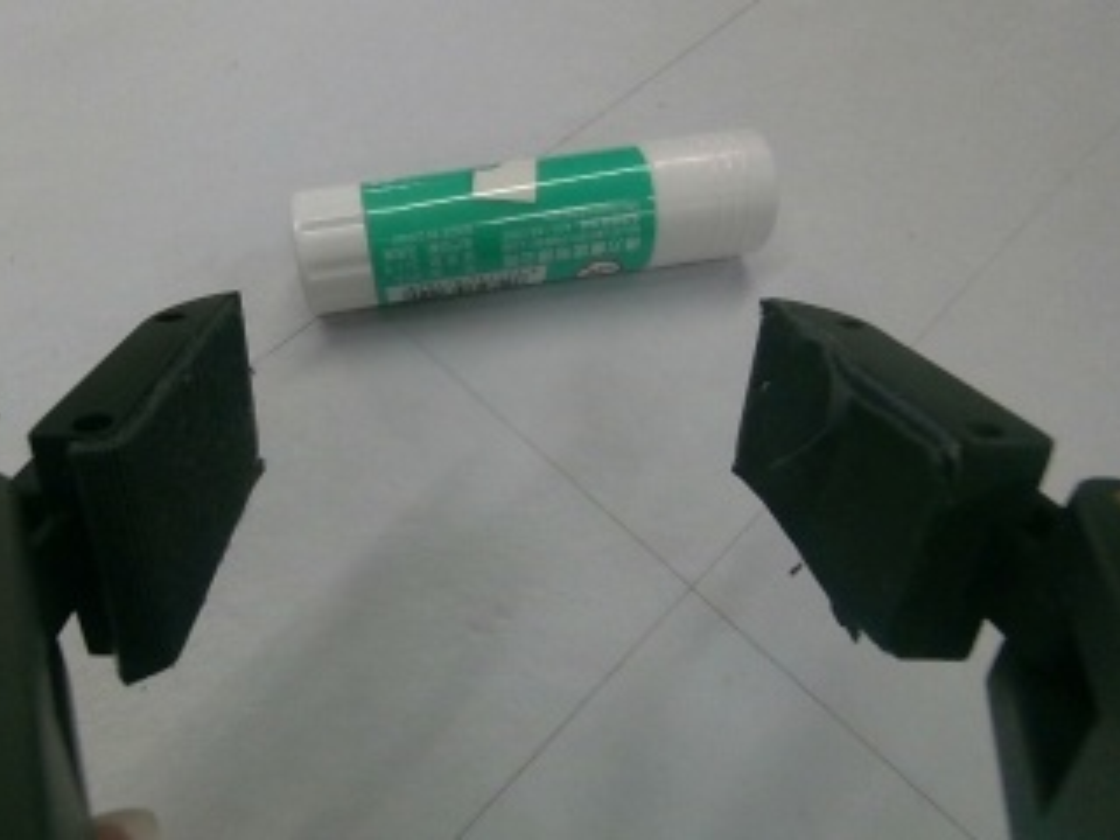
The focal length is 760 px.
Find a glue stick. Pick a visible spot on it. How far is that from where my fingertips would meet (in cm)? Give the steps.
Where the fingertips would meet: at (481, 387), depth ~ 10.8 cm
Glue stick: at (666, 201), depth ~ 15.0 cm
Forward = object depth - fingertip depth = 15.0 - 10.8 = 4.2 cm
Right of the fingertips ~ 3.8 cm
Down from the fingertips ~ -3.9 cm
Distance = sqrt(forward**2 + right**2 + down**2) = sqrt(4.2**2 + 3.8**2 + (-3.9)**2) = 6.9 cm
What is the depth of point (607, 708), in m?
0.126
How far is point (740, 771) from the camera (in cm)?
12.0
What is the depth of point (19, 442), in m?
0.152
